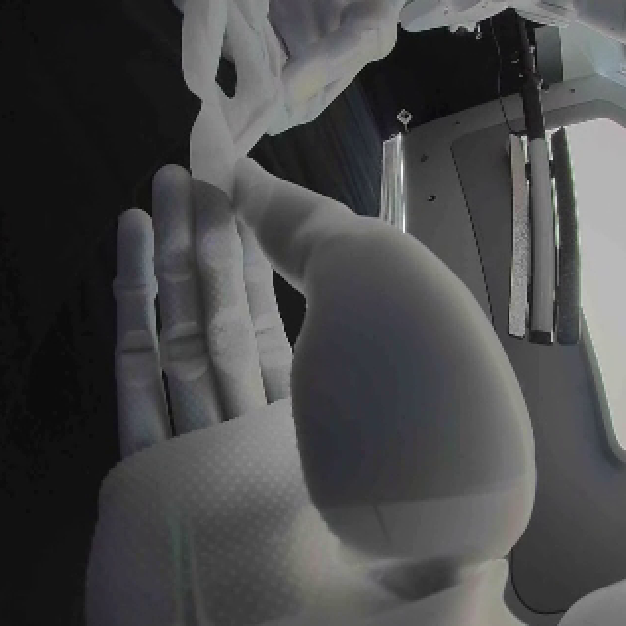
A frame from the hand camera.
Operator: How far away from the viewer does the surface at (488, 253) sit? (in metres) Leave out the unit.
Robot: 1.44
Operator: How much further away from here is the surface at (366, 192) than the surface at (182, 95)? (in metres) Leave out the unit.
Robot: 1.28
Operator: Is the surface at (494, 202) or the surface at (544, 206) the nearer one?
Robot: surface at (544, 206)
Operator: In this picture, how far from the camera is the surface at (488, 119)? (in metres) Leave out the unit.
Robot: 1.91
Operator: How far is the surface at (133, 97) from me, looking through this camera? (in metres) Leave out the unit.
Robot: 0.45
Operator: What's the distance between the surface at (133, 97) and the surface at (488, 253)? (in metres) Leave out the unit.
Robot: 1.82
